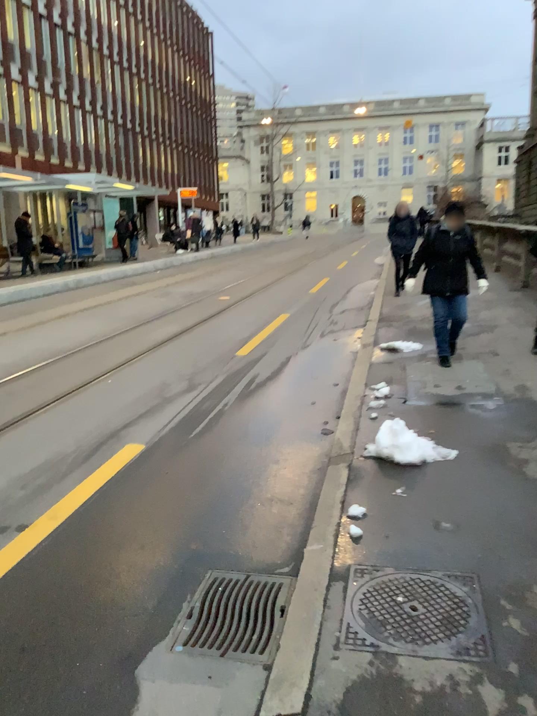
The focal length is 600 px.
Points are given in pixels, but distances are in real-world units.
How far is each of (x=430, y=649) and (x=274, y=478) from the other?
1708mm

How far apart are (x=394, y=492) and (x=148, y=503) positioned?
1.37 meters

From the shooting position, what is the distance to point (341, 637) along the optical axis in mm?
2096

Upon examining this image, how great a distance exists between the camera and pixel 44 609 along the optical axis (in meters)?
2.45

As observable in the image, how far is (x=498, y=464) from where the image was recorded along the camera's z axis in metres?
3.40

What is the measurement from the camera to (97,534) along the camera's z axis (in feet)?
9.98

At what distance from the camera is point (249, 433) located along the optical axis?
14.5ft

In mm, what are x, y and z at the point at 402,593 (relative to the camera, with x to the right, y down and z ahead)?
(525, 942, 2309)

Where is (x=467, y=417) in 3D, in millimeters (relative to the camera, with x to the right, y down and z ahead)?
(1426, 476, 4250)

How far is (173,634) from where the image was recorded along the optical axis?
2256 mm

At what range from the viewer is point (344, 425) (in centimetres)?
435

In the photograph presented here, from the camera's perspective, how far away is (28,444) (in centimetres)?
433

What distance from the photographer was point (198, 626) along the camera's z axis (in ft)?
7.56

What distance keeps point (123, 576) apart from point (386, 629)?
3.95 feet

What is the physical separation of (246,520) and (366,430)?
129cm

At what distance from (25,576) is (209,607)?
0.90m

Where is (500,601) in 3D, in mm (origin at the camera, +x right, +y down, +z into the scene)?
(874, 941, 2230)
